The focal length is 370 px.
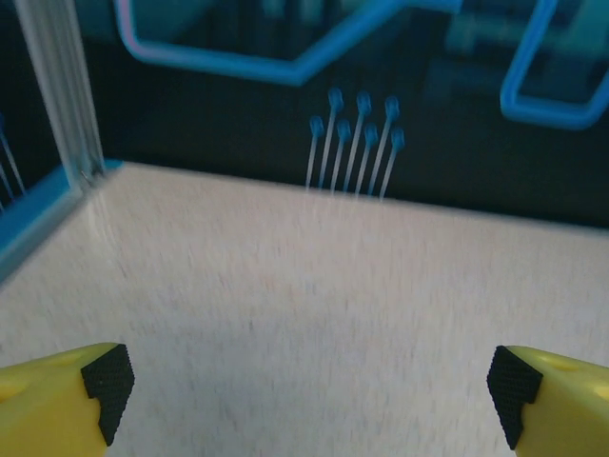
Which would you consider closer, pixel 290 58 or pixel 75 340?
pixel 75 340

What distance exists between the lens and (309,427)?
0.262 metres

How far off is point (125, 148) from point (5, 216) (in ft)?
0.589

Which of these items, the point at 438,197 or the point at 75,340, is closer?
the point at 75,340

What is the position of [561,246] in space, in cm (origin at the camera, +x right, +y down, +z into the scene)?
(35.0, 2.5, 49.8)

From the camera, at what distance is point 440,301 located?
382mm

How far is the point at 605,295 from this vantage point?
42.5 cm

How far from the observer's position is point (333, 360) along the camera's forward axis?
309mm

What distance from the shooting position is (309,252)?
0.417m

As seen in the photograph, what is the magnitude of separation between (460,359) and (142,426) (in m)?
0.260

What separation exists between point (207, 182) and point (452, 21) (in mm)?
359

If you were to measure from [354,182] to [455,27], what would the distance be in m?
0.228

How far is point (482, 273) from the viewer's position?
428 mm

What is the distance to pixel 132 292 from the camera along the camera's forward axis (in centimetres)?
33.8

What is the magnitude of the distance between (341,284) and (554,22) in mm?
381

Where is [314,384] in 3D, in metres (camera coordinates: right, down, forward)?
(0.008, 0.122, 0.289)

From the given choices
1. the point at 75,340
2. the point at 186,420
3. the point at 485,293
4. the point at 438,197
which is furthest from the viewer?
the point at 438,197

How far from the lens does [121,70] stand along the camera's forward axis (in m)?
0.473

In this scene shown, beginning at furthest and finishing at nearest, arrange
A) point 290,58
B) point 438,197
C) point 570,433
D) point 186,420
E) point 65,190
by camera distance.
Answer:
point 438,197 → point 65,190 → point 290,58 → point 186,420 → point 570,433

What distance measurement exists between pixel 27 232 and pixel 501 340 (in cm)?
49.9

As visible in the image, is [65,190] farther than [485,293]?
Yes

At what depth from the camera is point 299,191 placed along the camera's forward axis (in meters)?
0.520

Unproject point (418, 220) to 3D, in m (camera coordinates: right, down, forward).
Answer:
(0.154, -0.010, 0.501)
